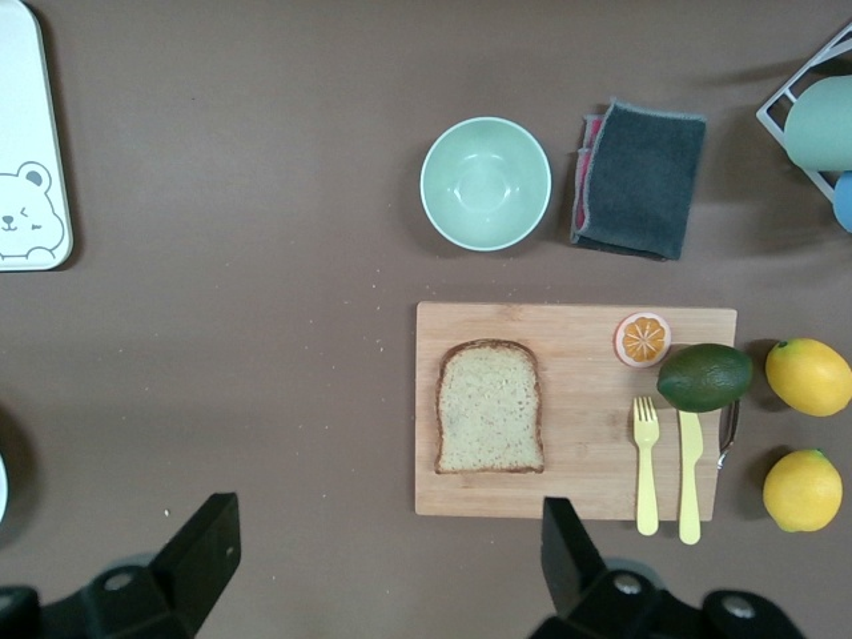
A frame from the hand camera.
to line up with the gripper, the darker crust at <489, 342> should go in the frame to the left.
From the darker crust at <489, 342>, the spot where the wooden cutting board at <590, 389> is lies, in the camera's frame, 0.108 m right, 0.050 m down and 0.011 m forward.
